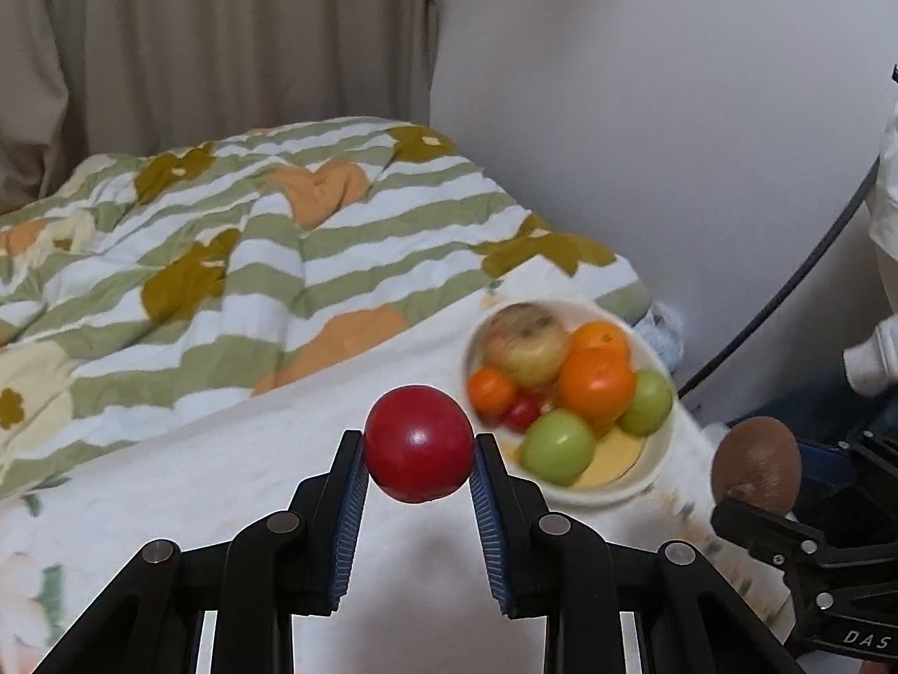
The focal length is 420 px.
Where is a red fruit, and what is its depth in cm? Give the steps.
Pixel: (420, 450)
Edge pixels: (418, 385), (418, 502)
Span in pixels = 502 - 385 = 117 px
True span ≈ 3.2 cm
Depth = focal length · true span / span in pixels = 420 · 3.2 / 117 = 11.5 cm
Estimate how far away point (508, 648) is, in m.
0.216
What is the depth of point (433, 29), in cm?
105.4
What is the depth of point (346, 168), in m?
0.857
